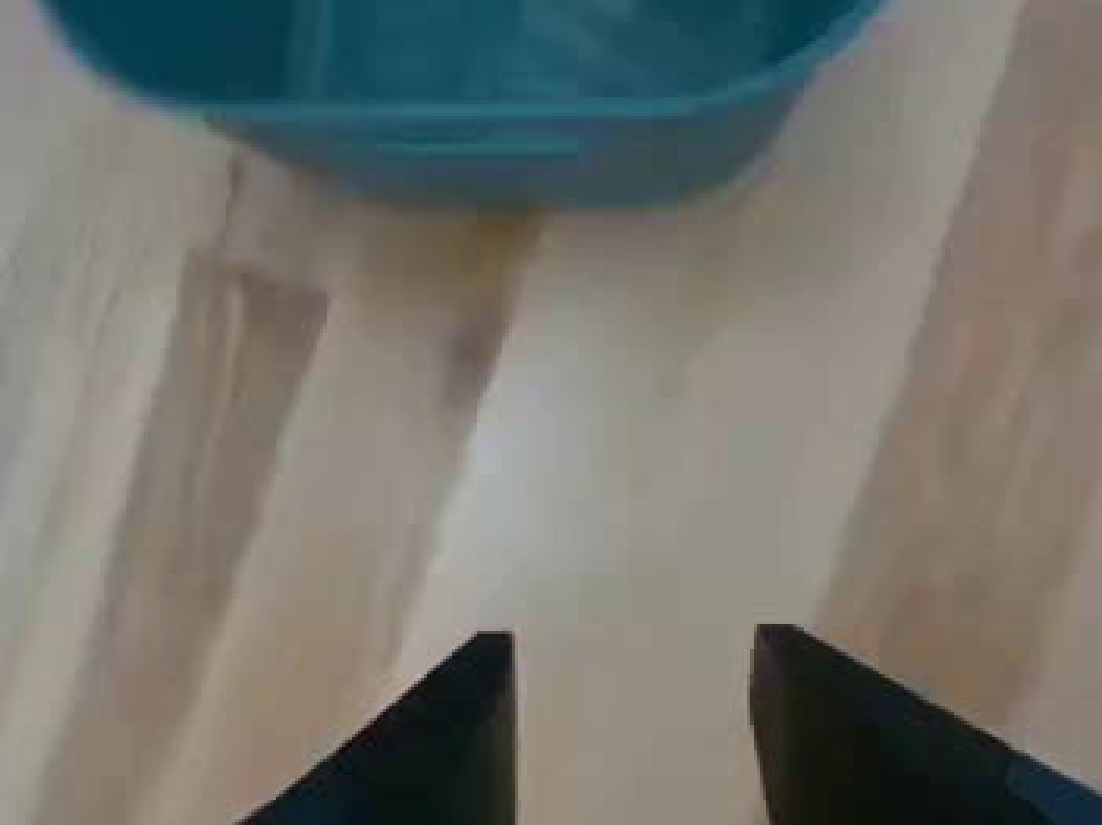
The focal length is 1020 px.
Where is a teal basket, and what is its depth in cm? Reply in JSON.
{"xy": [481, 64], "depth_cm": 23.5}
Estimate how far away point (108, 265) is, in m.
0.248
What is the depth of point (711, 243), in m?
0.234
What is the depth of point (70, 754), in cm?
23.9
